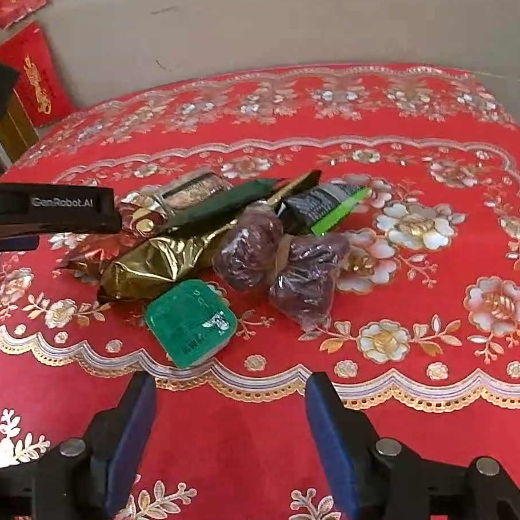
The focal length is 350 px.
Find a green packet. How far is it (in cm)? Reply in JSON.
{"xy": [191, 320], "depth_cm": 20.1}
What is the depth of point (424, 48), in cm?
43.4
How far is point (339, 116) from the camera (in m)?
0.36
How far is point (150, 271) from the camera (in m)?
0.23
